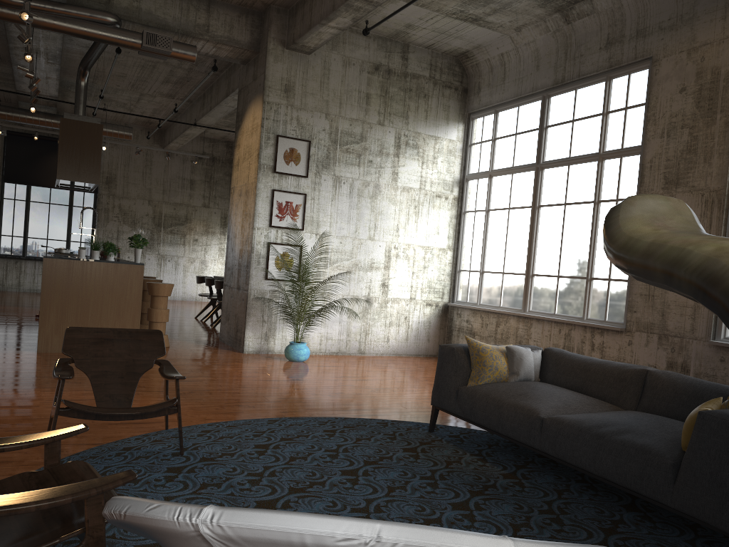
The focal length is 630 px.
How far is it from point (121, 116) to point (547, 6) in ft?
44.1

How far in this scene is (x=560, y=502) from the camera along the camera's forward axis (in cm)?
414

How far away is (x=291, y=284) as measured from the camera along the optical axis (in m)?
9.93

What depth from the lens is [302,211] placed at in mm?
9915

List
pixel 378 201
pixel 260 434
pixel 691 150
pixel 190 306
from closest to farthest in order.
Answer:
pixel 260 434, pixel 691 150, pixel 378 201, pixel 190 306

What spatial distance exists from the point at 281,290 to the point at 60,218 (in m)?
12.2

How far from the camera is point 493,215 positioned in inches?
412

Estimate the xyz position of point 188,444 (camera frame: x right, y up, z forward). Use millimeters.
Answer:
(-1316, -1126, 4712)

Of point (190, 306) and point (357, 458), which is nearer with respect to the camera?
point (357, 458)

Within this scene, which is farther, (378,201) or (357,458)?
(378,201)

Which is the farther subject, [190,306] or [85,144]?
[190,306]

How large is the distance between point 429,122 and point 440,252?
2242 millimetres

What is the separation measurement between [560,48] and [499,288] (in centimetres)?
369

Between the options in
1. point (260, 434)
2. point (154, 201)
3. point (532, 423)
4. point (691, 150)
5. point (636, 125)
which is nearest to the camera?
point (532, 423)

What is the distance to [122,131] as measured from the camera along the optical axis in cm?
1566

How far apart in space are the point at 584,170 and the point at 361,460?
5871 millimetres

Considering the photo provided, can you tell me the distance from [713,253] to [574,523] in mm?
3783

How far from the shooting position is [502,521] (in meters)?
3.72

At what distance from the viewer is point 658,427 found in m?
3.92

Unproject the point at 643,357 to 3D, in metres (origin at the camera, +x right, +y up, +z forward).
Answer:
(3.37, -0.77, 7.62)

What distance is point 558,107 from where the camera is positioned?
9258mm

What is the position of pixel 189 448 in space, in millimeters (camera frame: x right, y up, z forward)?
(-1282, -1133, 4628)

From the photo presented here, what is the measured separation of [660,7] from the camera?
25.2 feet
